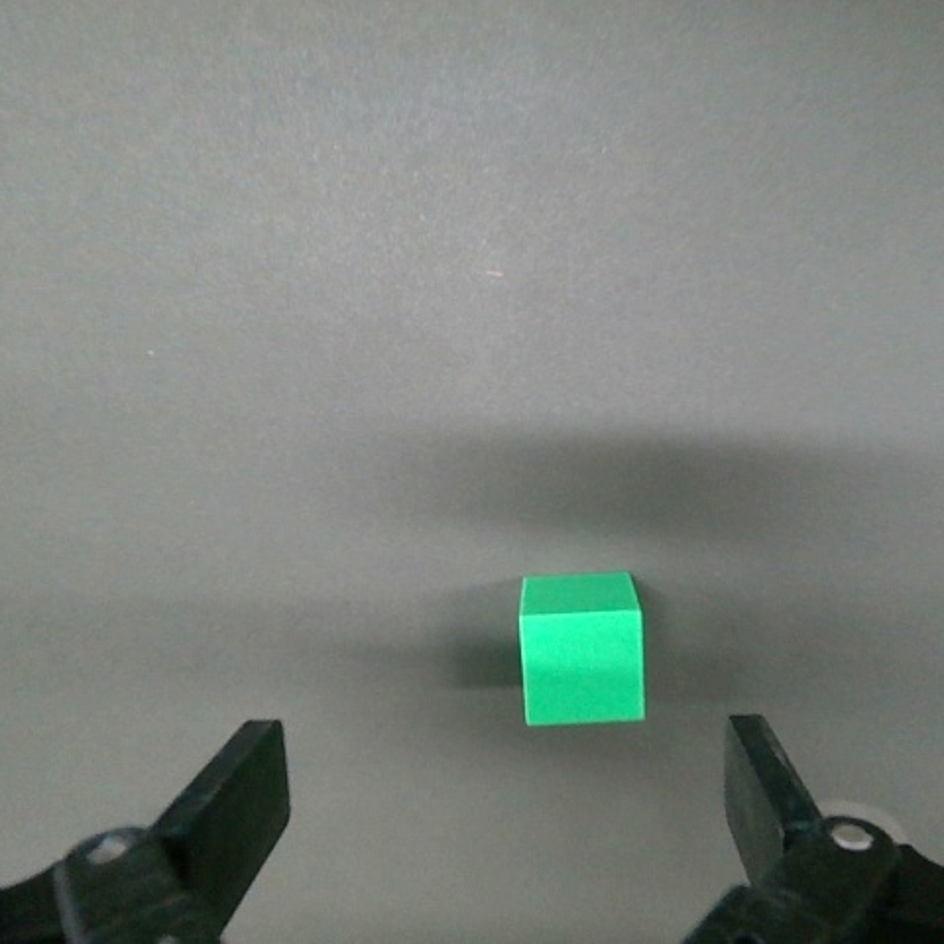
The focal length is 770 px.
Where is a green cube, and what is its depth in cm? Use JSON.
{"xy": [583, 618], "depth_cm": 21.5}
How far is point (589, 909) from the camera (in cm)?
27.3
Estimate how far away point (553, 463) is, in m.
0.242
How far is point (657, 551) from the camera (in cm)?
24.8
